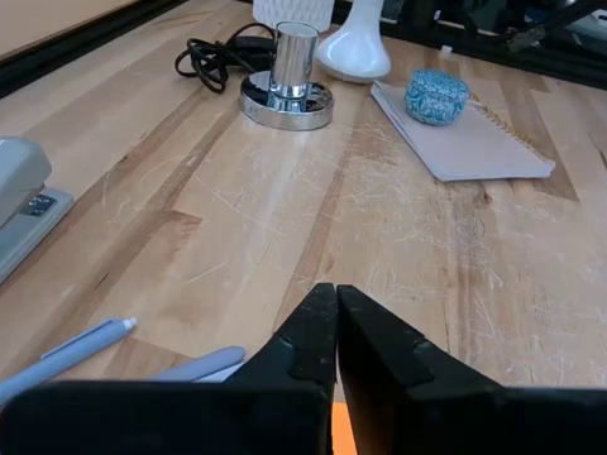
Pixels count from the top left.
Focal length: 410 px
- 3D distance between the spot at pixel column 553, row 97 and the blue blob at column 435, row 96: 11 inches
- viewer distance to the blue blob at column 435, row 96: 16 inches
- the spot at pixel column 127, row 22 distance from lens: 20 inches
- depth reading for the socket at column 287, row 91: 16 inches
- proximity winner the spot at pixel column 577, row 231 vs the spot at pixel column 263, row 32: the spot at pixel column 577, row 231
